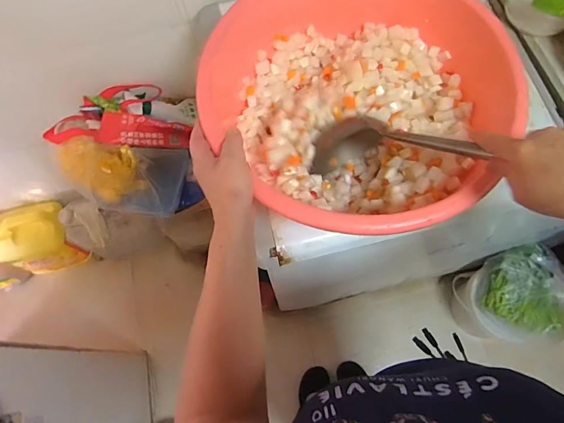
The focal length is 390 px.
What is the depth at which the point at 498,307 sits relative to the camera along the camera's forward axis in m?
1.231

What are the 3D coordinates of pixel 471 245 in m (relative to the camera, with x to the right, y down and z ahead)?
(0.671, 0.121, 1.388)

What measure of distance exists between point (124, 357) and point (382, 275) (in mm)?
862

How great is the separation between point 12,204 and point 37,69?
60.5 centimetres

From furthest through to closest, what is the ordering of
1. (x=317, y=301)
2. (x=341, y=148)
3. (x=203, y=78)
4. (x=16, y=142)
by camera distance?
(x=317, y=301), (x=16, y=142), (x=341, y=148), (x=203, y=78)

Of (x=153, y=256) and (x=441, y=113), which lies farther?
(x=153, y=256)

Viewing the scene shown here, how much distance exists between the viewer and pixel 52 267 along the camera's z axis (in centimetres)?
153.6

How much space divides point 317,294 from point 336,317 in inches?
4.72

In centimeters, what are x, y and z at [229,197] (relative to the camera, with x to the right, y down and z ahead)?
(-5.8, -1.6, 43.5)

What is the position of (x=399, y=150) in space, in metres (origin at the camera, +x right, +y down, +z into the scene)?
(0.175, -0.091, 0.585)

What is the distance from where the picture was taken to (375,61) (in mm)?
613

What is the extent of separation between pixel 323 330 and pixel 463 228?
2.094 ft

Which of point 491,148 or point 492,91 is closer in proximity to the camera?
point 491,148

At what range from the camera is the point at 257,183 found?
1.483ft

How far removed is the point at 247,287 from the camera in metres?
0.441

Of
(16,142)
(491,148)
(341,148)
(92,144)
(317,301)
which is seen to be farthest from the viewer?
(317,301)

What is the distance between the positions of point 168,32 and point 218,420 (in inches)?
31.79

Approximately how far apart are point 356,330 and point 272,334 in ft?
1.070

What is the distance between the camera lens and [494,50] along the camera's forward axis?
52.5cm

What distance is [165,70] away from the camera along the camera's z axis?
97.8 cm

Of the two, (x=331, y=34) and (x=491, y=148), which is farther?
(x=331, y=34)

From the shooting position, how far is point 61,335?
153.9cm

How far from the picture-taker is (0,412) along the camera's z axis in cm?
70.1
